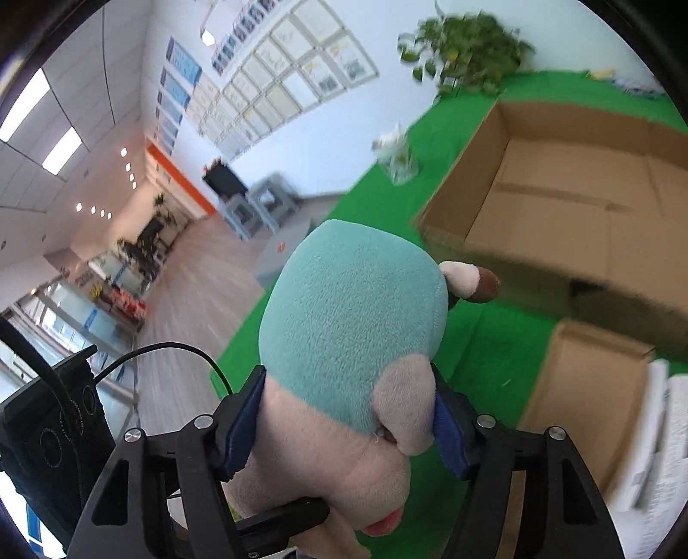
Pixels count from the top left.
### For this image, is the camera closer to the spot at pixel column 302, row 522 or not, when compared with the spot at pixel column 241, row 113? True or false?
true

### What distance is the spot at pixel column 455, row 408 from the camera at? Answer in metres. Digits only.
0.08

### From where this photo was taken, how far away is the spot at pixel column 401, row 202? Answer in metres. Digits only.
0.45

